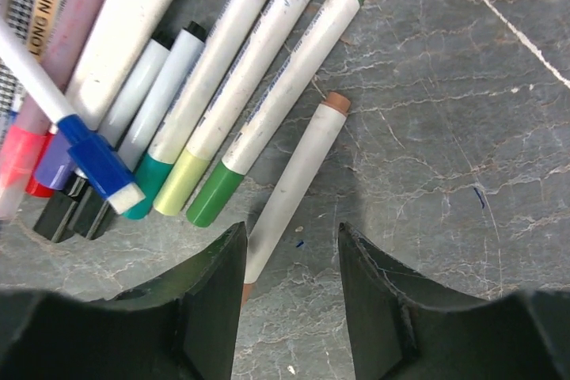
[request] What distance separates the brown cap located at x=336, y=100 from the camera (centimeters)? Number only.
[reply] 14.8
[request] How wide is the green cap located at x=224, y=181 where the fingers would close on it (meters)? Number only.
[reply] 0.013
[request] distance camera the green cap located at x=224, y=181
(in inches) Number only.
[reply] 5.9
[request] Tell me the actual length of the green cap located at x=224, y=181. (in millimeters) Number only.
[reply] 31
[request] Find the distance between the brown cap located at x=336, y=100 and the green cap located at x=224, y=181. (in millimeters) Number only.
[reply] 60
